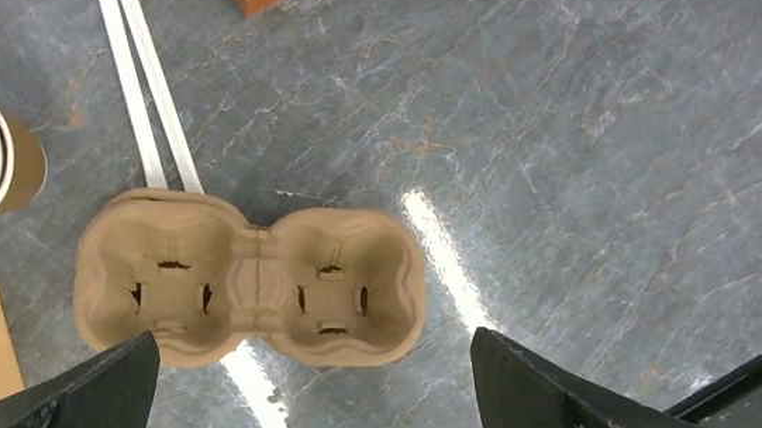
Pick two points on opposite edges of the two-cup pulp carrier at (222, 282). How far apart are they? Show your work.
Physical span ≈ 21.4 cm
Edges: (76, 268), (424, 303)
Span in pixels = √((424 − 76)² + (303 − 268)²) = 350 px
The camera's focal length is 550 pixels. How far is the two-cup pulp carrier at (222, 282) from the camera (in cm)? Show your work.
Distance from the camera = focal length × physical span ÷ span in pixels = 550 × 21.4 ÷ 350 = 33.6 cm
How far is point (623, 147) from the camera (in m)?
0.440
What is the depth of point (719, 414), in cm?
47.8
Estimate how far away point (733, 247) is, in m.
0.461
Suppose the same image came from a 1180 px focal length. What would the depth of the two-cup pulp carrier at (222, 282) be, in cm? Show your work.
Distance from the camera = focal length × physical span ÷ span in pixels = 1180 × 21.4 ÷ 350 = 72.1 cm
